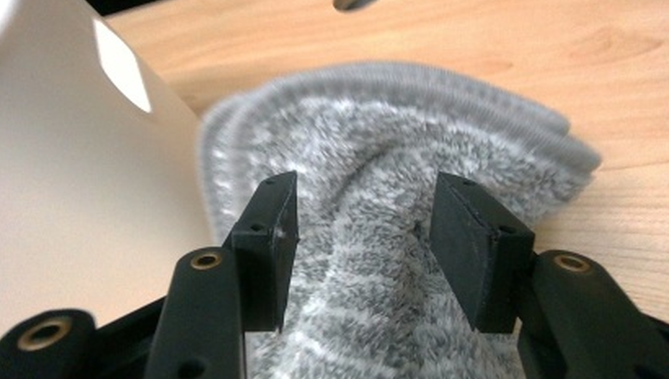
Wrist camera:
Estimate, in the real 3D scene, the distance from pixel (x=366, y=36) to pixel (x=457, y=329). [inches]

9in

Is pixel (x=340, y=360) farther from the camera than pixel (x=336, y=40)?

no

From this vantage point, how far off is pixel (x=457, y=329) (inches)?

4in

